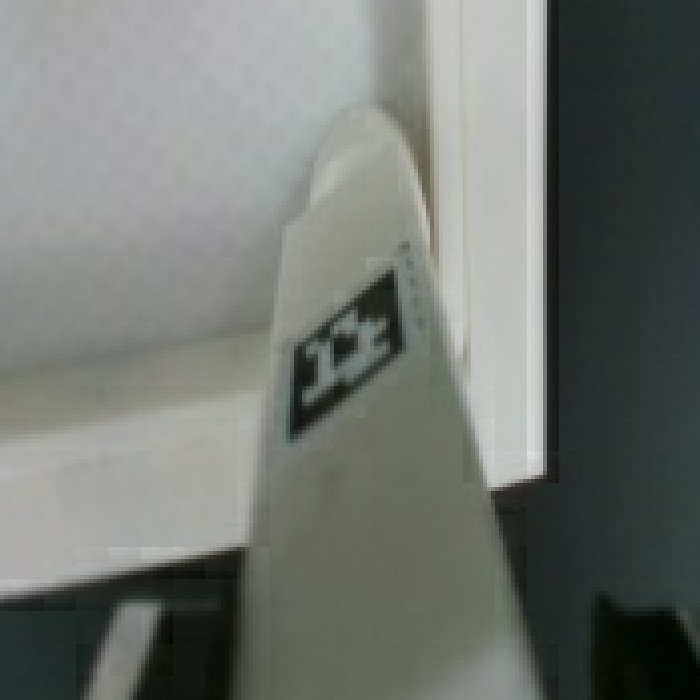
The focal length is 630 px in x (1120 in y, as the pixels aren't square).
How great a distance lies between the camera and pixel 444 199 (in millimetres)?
166

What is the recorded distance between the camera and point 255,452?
0.591 feet

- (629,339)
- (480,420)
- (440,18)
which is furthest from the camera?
(629,339)

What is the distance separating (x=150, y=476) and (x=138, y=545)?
13 mm

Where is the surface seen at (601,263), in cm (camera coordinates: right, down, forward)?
(8.0, -1.6, 20.0)

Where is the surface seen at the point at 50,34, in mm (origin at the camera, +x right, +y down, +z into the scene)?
(-83, -49, 178)

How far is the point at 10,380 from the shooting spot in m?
0.197

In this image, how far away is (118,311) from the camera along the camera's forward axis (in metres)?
0.197

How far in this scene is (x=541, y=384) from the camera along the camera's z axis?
17.7 cm

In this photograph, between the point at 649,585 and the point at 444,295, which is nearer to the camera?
the point at 444,295

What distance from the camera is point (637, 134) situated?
19.0cm

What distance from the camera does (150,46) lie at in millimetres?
180

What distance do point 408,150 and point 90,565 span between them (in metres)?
0.113

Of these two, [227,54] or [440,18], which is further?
[227,54]

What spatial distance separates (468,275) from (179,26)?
8.9 centimetres

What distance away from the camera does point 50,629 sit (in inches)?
9.14

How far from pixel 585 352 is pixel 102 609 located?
0.174 meters

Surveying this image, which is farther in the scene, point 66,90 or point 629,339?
point 629,339

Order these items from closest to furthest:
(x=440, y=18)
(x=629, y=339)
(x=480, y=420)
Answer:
(x=440, y=18)
(x=480, y=420)
(x=629, y=339)

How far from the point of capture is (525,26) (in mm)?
154

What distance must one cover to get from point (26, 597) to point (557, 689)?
0.192 meters

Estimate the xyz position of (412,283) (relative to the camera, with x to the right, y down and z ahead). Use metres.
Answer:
(0.012, -0.007, 0.117)

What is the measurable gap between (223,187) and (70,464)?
6.1 centimetres
